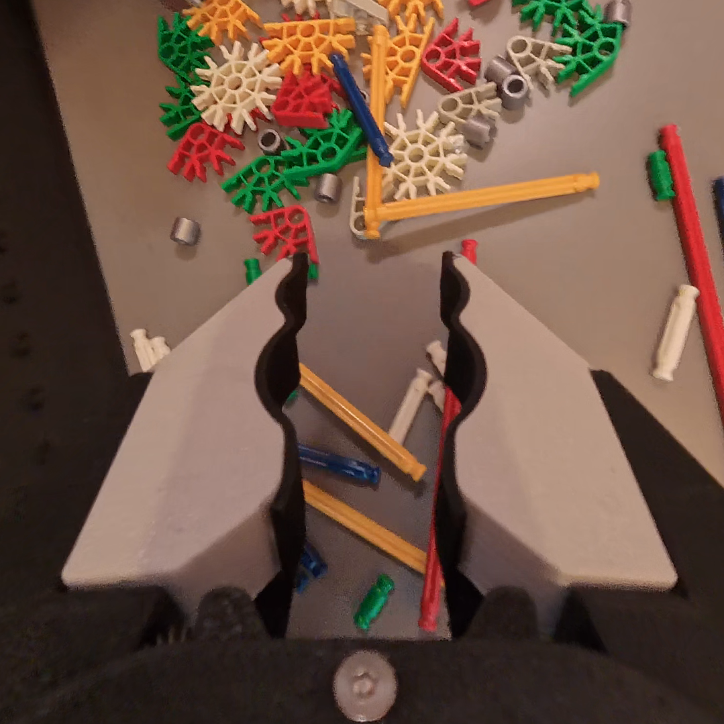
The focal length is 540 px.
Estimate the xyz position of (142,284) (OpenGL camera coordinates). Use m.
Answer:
(-0.091, 0.034, -0.222)

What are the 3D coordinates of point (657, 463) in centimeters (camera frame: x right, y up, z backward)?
(4.2, -1.4, -7.7)

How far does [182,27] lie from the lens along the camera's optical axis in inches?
8.78

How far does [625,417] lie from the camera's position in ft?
0.28

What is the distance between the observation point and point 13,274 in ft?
0.69

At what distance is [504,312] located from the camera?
107 millimetres

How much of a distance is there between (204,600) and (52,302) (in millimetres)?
185

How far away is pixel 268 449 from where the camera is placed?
8.0cm

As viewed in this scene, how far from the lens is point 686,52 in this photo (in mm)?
192

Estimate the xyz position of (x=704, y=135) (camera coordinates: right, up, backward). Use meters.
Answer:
(0.126, 0.084, -0.189)

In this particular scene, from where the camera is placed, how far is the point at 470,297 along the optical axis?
11.2cm

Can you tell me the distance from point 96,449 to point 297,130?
0.17 meters

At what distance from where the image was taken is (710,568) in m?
0.07

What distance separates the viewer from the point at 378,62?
0.658 ft
